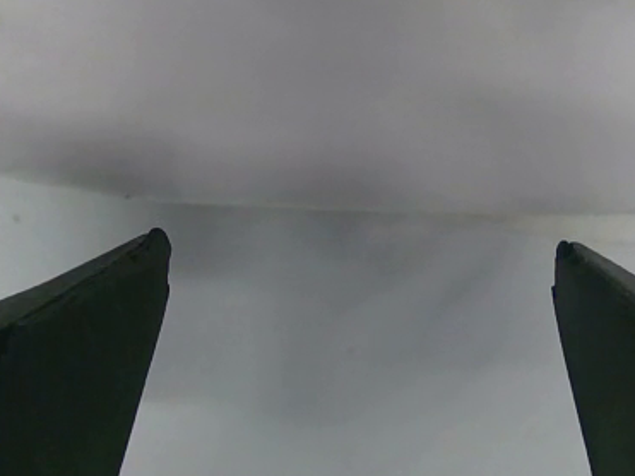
- Which of point <449, 452> and point <219, 160> is the camera farther from?
- Point <449, 452>.
- What's the spatial distance between point <0, 24> and point <449, 452> in cm?
- 18.7 cm.
- I need to know if point <60, 196> is closer than 7.6 cm to the camera.
- No.
- For this image, determine the depth of point <618, 345>. Answer in cm.
- 10.5 cm.
